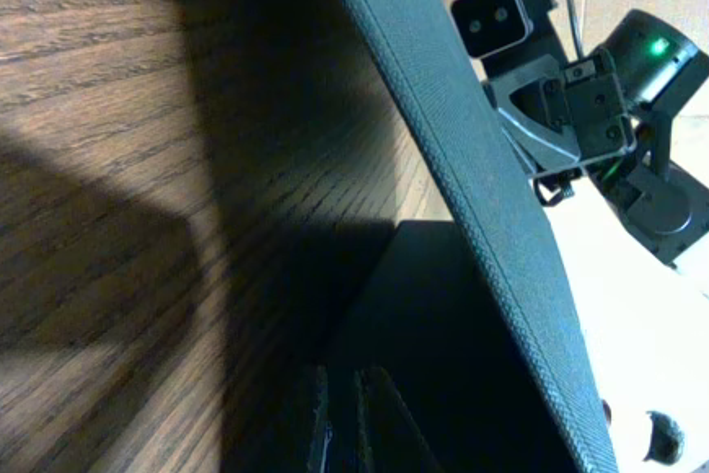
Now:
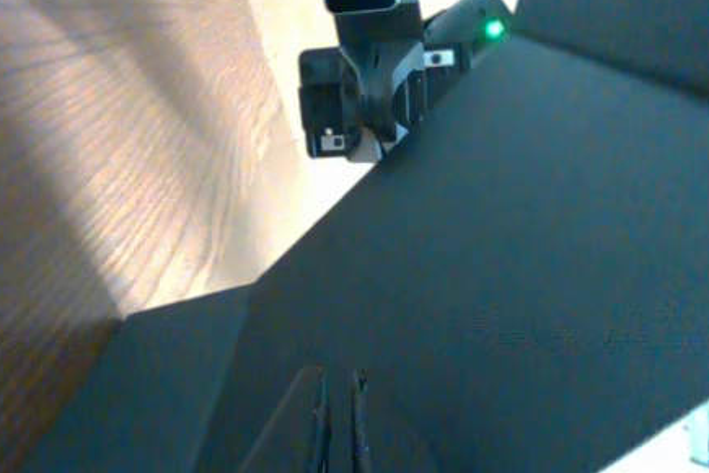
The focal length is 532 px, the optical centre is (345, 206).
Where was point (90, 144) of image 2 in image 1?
hidden
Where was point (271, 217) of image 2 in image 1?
hidden
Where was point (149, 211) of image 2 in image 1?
hidden
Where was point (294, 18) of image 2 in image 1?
out of view
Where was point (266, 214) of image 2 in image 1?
hidden
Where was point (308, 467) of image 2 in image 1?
on the gripper
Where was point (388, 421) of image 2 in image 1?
on the gripper
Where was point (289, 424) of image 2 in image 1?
on the gripper
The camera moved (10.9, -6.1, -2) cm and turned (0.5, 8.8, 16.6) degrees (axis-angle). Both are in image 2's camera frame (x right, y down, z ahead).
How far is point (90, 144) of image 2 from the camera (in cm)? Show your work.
Same point in image 1: hidden, so can't triangulate
Depth: about 31.5 cm
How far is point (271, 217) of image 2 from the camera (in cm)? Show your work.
Same point in image 1: hidden, so can't triangulate
Depth: about 66.7 cm
